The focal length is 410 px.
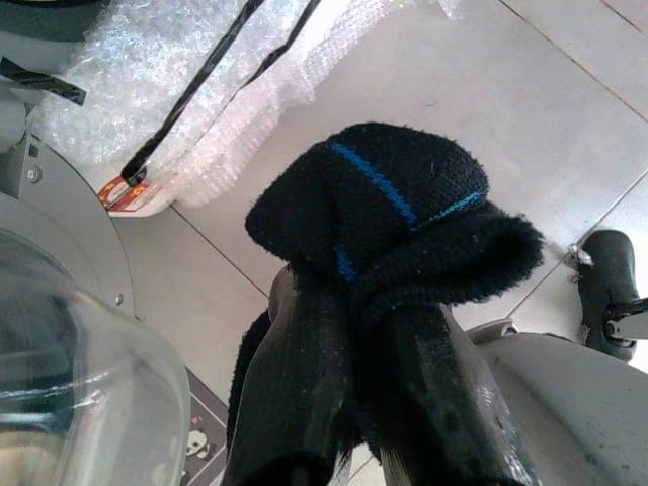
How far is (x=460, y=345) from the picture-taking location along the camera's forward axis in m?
0.061

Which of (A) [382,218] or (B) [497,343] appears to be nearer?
(A) [382,218]

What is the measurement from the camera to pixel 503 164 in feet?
1.994

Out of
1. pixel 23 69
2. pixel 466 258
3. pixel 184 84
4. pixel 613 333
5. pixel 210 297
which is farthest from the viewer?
pixel 210 297

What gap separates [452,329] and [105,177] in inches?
13.74

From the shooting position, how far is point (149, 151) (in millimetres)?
354

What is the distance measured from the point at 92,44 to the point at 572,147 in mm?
614

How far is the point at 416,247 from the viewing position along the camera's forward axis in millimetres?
65

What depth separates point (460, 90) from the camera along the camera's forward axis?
0.610m

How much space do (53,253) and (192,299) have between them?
406 mm

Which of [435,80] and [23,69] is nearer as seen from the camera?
[23,69]

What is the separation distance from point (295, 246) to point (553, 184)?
626mm

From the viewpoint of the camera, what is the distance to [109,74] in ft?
0.938

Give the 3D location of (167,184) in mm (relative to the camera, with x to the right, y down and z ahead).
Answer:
(-168, -58, 428)

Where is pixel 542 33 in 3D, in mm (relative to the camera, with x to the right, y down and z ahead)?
(315, -304, 600)

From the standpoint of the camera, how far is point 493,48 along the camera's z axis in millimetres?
605

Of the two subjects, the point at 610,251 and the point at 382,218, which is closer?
the point at 382,218

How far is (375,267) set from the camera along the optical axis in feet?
0.223

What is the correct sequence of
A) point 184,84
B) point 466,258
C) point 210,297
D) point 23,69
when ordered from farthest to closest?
point 210,297
point 184,84
point 23,69
point 466,258

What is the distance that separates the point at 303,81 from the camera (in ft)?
1.596

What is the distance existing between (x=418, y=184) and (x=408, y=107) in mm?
589

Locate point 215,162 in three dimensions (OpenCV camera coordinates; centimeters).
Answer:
(-12.9, -8.9, 46.7)
